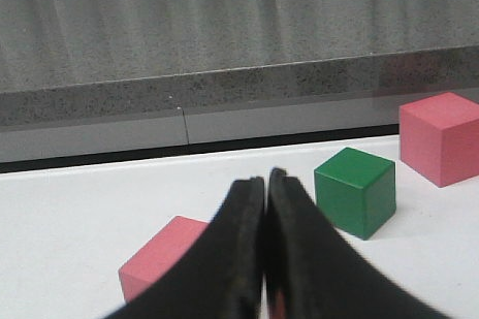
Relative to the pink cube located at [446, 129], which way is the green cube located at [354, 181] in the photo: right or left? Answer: left
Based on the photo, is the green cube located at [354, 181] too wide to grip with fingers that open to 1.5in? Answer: yep
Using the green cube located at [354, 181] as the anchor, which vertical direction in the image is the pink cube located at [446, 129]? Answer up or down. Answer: up
